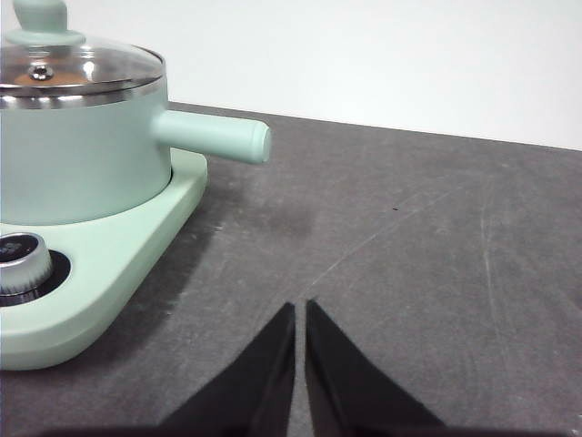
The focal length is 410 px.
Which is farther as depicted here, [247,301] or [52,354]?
[247,301]

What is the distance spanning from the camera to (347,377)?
7.9 cm

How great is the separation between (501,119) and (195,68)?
52.6cm

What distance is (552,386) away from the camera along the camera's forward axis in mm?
269

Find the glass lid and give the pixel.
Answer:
(77,72)

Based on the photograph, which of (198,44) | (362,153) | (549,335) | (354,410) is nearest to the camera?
(354,410)

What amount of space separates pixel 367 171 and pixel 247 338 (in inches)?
12.77

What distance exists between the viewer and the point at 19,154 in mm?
250

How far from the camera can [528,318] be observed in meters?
0.324

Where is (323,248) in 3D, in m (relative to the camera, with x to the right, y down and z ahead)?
(0.023, 0.030, 0.380)

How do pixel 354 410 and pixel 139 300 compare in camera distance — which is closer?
pixel 354 410

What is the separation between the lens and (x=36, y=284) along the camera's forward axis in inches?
8.85

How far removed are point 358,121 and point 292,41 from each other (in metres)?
0.172

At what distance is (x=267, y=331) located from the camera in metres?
0.100

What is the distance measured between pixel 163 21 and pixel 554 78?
0.636m

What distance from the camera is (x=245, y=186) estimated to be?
1.561 ft

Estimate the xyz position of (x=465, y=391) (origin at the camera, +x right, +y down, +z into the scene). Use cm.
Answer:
(10.5, 11.0, 26.0)

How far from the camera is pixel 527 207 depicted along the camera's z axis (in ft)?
1.623
